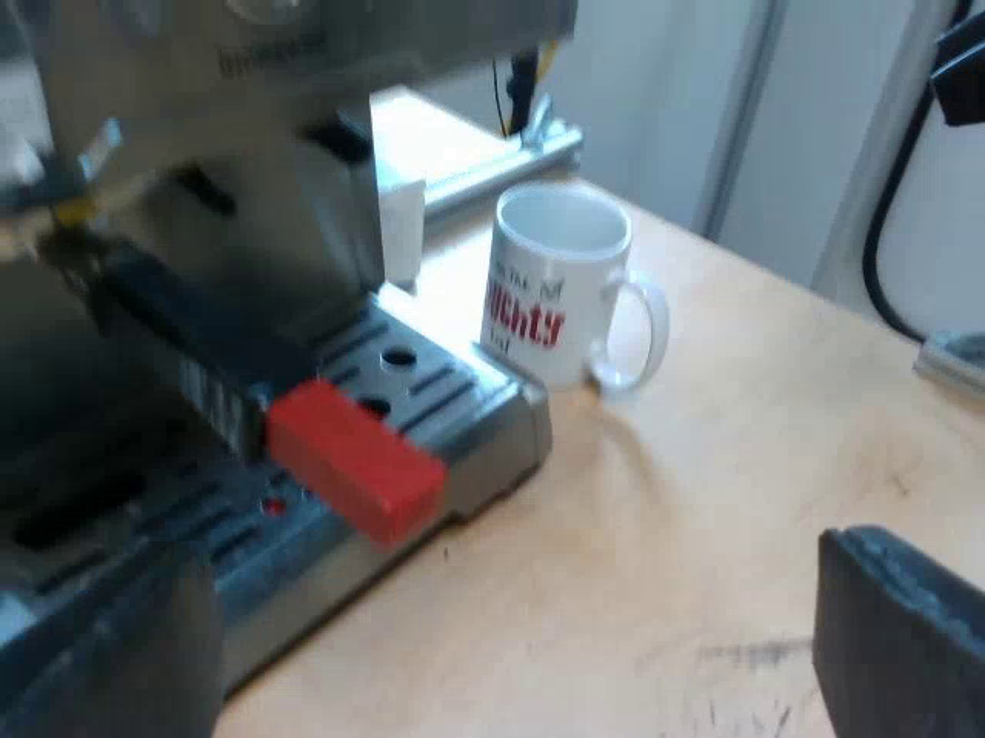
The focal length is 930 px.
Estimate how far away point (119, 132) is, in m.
0.240
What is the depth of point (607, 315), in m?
0.557
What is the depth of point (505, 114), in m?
1.255
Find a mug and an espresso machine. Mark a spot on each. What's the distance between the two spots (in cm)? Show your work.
Mug: pixel (562, 237), depth ≈ 58.6 cm
Espresso machine: pixel (240, 423), depth ≈ 24.0 cm
Difference across the image ≈ 14.8 cm
Depth difference = 58.6 - 24.0 = 34.6 cm
Straight-line distance = √(difference across the image² + depth difference²) = √(14.8² + 34.6²) = 37.6 cm
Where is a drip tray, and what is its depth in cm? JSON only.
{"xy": [139, 477], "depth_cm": 40.1}
